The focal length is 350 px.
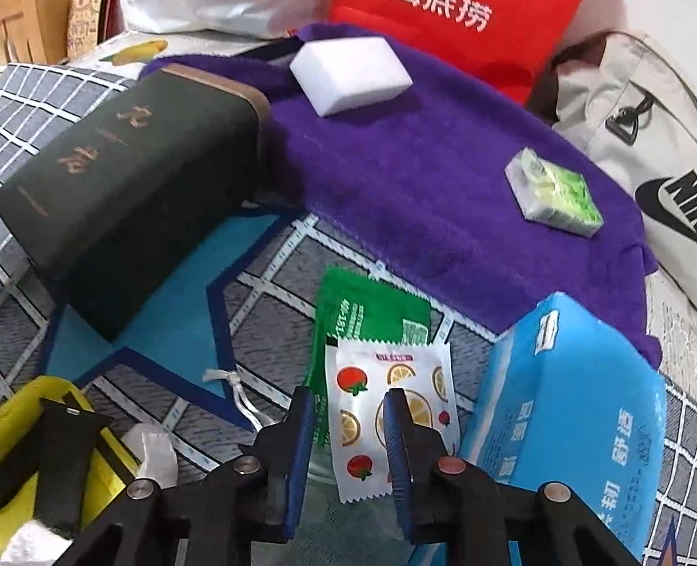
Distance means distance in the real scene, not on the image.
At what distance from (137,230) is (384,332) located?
0.365 feet

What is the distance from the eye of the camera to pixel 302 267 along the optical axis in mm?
166

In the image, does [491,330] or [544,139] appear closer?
[491,330]

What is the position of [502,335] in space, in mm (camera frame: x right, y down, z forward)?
(76, 25, 161)

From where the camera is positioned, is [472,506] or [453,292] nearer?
[472,506]

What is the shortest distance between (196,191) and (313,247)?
0.064 m

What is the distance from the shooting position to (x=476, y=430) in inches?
5.12

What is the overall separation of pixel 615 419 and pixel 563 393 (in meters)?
0.027

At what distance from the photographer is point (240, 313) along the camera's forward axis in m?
0.149

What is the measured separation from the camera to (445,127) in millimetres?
259

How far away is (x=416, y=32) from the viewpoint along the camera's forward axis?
0.276m

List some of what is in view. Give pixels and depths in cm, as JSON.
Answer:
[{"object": "purple towel", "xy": [426, 148], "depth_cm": 23.7}, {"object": "dark green box", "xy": [130, 177], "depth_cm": 10.5}, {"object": "white sponge", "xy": [349, 73], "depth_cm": 21.1}, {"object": "green sachet", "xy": [371, 314], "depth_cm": 15.7}, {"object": "blue tissue pack", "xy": [569, 433], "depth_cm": 9.1}, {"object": "fruit-printed sachet", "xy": [388, 369], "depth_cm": 13.9}]

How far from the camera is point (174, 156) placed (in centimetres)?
11.5

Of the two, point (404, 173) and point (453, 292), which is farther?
point (404, 173)

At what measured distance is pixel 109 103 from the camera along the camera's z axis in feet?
0.407

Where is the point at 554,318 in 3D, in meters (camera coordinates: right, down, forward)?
(0.079, 0.012, 0.118)

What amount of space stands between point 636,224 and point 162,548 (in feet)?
1.137

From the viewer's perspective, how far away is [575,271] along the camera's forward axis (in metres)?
0.205
